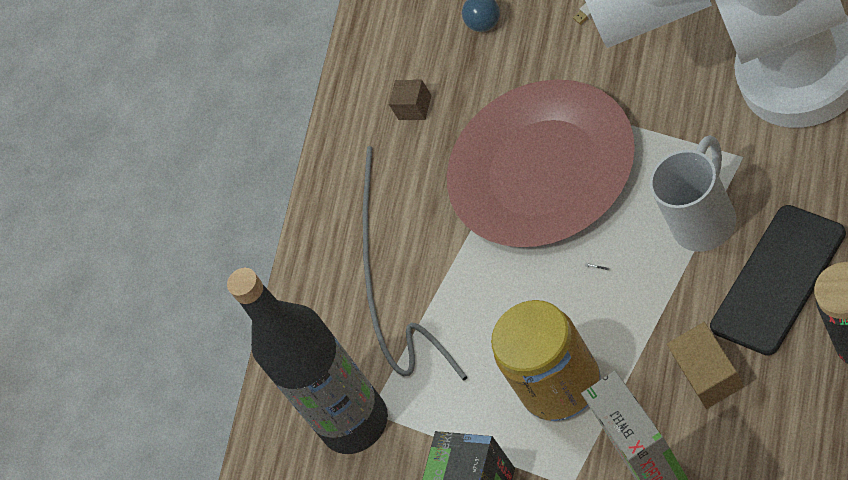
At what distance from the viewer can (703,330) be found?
252.5 centimetres

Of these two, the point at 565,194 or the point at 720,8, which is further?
the point at 565,194

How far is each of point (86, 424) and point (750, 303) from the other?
1590 mm

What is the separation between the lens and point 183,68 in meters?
4.18

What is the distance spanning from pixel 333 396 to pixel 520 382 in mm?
190

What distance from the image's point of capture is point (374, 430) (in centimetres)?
261.5

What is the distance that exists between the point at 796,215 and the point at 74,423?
1.62 m

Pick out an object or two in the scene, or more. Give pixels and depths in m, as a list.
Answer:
- box (632, 431): 2.328 m

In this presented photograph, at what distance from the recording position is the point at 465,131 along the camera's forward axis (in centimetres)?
277.1

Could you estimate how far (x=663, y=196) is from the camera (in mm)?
2602

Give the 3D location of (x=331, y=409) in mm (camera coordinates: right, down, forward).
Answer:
(-93, 170, 2551)

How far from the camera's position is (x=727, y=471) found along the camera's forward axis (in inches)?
97.45

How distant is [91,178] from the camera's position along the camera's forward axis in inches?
162.52

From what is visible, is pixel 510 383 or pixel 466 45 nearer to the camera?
pixel 510 383

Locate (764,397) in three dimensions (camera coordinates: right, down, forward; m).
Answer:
(0.335, 0.155, 2.503)

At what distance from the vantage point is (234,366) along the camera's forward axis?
3843 millimetres

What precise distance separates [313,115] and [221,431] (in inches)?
40.40

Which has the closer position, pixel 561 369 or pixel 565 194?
pixel 561 369
